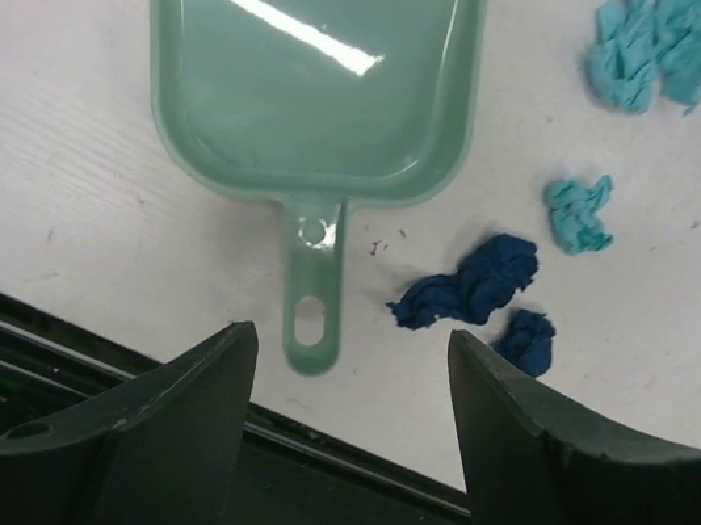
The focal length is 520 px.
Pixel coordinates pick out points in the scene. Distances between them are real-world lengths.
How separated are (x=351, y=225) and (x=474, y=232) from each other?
0.225 ft

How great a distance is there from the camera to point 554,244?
291 mm

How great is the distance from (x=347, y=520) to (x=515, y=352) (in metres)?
0.148

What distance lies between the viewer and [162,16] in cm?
22.2

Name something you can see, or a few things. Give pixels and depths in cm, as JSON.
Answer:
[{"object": "glossy dustpan", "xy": [317, 74], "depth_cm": 24.1}]

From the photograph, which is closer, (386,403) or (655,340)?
(386,403)

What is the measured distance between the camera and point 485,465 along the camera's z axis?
0.316 ft

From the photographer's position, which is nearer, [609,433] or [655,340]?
[609,433]

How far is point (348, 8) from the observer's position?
23.5 cm

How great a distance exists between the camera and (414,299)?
26.2 centimetres

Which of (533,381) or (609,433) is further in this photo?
(533,381)

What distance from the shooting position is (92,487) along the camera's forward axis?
0.066 m

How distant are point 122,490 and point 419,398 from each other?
0.805ft

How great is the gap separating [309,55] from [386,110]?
0.145 ft

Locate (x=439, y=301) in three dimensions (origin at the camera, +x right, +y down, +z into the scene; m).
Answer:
(0.047, 0.020, 0.269)

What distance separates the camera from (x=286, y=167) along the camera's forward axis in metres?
0.250

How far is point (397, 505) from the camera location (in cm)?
32.4

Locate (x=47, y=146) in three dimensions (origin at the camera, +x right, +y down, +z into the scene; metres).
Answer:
(-0.131, -0.050, 0.228)
